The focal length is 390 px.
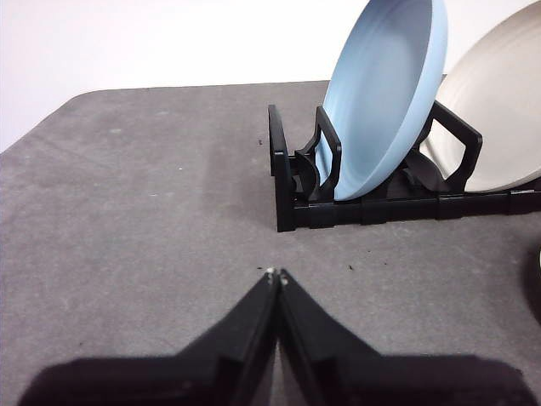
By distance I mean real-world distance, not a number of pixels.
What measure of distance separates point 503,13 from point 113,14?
2.269ft

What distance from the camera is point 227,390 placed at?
0.061m

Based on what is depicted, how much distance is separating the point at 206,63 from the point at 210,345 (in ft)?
2.339

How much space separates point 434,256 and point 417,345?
0.092 metres

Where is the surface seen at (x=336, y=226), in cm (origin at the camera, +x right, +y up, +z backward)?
(6.1, -2.2, -35.3)

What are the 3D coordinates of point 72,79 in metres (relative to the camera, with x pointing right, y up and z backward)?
(-0.368, 0.230, -0.730)

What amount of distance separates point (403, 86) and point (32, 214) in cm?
37.2

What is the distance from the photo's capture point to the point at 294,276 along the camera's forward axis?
304 millimetres

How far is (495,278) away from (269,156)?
0.281 metres

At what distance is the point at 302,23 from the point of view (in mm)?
694

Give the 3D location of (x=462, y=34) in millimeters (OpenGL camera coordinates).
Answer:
(355, 312, -715)

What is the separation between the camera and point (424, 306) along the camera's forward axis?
0.271 m

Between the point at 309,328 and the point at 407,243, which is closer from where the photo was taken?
the point at 309,328

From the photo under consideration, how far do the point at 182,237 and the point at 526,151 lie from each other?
12.24 inches

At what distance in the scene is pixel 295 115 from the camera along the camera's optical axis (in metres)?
0.591

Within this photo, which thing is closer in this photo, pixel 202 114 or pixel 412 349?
pixel 412 349

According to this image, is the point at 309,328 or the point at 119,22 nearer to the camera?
the point at 309,328

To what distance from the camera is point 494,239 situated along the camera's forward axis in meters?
0.327

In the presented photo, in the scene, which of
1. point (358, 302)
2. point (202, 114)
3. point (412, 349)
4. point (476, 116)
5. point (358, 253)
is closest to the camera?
point (412, 349)

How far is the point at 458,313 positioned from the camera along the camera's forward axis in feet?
0.868

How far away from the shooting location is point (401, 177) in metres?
0.398

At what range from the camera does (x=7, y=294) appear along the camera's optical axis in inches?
11.84

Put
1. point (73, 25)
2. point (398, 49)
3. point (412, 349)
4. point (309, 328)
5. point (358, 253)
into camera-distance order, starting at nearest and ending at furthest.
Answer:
point (309, 328) < point (412, 349) < point (358, 253) < point (398, 49) < point (73, 25)
